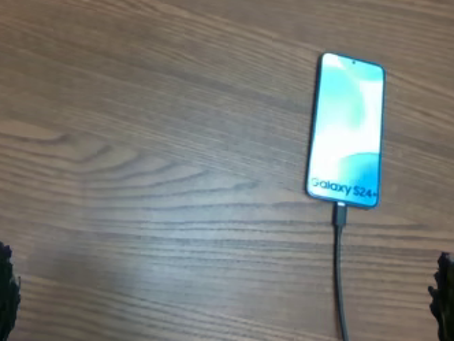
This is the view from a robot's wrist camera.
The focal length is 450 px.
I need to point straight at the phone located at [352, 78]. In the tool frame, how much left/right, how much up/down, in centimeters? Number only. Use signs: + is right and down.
(+13.0, +9.7)
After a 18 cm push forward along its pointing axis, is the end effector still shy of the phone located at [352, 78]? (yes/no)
yes
